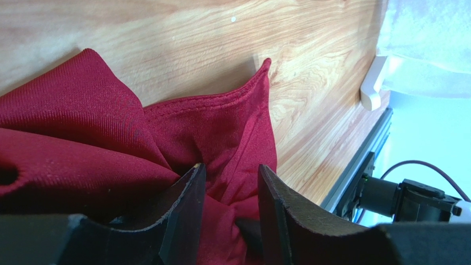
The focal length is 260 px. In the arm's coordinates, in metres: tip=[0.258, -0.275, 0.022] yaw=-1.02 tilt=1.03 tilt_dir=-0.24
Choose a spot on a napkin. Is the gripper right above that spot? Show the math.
Napkin: at (81, 130)
Going straight down, the gripper lands at: (215, 167)
Error right in the picture ≈ -0.072 m
Error up in the picture ≈ 0.034 m
Picture right, in the arm's axes = (cos(yaw), sin(yaw)) = (cos(-1.02), sin(-1.02)) = (0.523, -0.852)
Picture up, in the arm's axes = (-sin(yaw), cos(yaw)) = (0.852, 0.523)
Move = error right * picture right + error up * picture up = -0.072 * (0.523, -0.852) + 0.034 * (0.852, 0.523) = (-0.009, 0.079) m
Goal = tip + move = (0.258, -0.275) + (-0.009, 0.079) = (0.249, -0.196) m
Distance to move = sqrt((-0.009)^2 + 0.079^2) = 0.080 m
Lined up (within 0.02 m)? 0.080 >= 0.02, so no
